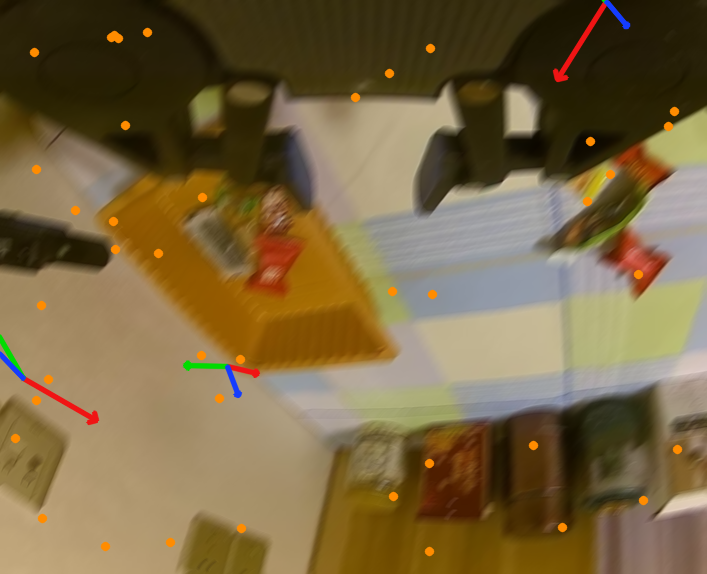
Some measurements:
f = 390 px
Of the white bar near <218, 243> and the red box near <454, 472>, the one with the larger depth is the red box.
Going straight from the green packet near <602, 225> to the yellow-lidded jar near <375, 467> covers 51.1 centimetres.
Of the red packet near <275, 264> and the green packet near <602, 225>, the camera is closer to the green packet.
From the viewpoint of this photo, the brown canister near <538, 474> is 47.5 centimetres away.
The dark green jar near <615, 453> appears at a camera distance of 42.7 centimetres.
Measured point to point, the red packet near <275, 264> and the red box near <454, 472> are 41.8 centimetres apart.
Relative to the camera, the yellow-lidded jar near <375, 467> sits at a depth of 60.7 centimetres.
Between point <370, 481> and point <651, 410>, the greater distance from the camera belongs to point <370, 481>.
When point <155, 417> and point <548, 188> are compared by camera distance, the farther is point <155, 417>.
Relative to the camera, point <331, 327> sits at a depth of 43.8 centimetres.
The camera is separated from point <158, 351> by 46.3 centimetres.
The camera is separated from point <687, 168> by 23.3 centimetres.
